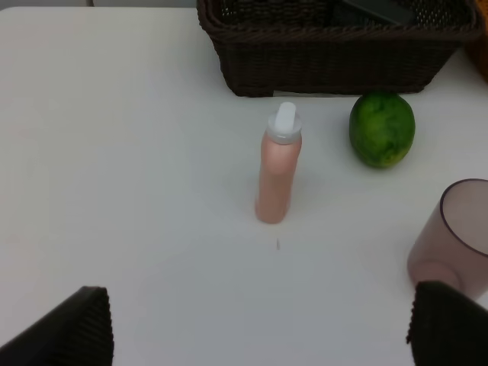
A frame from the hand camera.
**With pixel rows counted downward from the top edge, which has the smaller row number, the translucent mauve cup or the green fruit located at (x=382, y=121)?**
The green fruit.

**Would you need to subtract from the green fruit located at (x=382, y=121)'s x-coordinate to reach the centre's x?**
Yes.

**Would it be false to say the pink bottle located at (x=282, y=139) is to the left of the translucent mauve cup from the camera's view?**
No.

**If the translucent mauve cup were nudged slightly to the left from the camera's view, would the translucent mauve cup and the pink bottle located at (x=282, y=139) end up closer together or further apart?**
Closer together.

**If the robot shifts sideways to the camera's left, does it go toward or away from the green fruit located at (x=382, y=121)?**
Away from.

